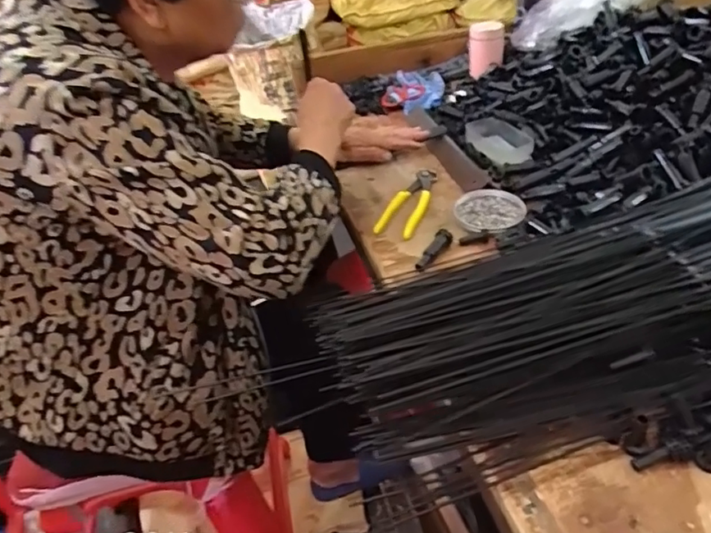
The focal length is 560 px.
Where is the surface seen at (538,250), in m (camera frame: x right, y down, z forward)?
(0.212, -0.019, 0.638)

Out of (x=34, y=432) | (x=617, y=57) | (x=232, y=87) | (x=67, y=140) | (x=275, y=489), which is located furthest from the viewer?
(x=232, y=87)

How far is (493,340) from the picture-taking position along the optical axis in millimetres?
664

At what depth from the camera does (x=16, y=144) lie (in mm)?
569

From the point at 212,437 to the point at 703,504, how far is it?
0.593 meters

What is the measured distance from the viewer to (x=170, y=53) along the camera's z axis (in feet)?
2.191

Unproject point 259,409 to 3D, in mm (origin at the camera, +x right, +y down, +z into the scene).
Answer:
(-133, 199, 804)

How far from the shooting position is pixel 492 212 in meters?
0.724

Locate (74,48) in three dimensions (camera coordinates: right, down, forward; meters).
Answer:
(-0.278, -0.216, 0.563)

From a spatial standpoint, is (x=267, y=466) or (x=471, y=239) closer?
(x=471, y=239)

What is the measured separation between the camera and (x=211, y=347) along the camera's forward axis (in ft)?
2.463

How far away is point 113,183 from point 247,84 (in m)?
1.644

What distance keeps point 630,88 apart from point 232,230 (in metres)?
0.595

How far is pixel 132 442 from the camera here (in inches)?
29.29

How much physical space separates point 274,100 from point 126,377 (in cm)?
141.7

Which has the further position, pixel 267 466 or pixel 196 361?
pixel 267 466

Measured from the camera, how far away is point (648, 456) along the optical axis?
438mm

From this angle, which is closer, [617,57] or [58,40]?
[58,40]

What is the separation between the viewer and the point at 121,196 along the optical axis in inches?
22.67

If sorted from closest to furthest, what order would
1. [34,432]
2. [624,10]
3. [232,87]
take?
[34,432], [624,10], [232,87]

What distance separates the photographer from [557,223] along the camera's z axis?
2.226ft

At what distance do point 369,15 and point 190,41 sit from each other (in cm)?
153.6

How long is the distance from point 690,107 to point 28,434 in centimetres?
95.5
